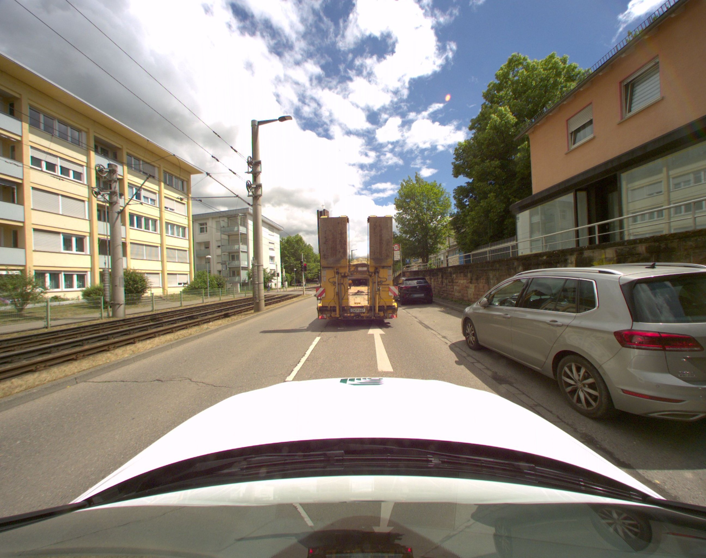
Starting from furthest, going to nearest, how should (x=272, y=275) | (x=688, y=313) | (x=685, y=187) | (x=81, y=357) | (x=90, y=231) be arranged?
(x=272, y=275)
(x=90, y=231)
(x=685, y=187)
(x=81, y=357)
(x=688, y=313)

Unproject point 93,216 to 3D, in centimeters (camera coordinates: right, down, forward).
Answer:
(-2018, -456, 2014)

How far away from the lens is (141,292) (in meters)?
18.6

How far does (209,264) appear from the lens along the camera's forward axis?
160 ft

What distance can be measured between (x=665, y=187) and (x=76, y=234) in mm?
31167

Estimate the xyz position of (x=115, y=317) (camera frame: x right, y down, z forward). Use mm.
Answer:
(-12280, 1972, 13349)

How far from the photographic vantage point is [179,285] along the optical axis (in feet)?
95.4

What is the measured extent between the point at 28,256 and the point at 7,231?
201 centimetres

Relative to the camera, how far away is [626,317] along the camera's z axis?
2.51 m

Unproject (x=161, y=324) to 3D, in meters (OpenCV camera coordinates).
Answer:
(-8.05, 1.91, 10.81)

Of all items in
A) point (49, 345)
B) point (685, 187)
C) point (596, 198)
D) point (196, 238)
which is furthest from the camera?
point (196, 238)

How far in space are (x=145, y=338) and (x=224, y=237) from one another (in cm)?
4319

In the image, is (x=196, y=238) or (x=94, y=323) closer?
(x=94, y=323)

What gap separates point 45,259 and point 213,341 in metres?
20.1

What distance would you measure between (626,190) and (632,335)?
834 cm

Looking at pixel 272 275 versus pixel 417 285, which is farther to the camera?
pixel 272 275

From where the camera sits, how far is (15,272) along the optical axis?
15.7 metres

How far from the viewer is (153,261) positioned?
2544cm

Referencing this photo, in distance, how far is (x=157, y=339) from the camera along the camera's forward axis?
774cm

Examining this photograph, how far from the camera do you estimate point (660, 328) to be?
2.33 m

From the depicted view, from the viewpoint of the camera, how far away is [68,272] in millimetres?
18659

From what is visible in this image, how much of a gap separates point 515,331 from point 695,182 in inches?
291

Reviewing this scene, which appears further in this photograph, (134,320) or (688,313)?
(134,320)
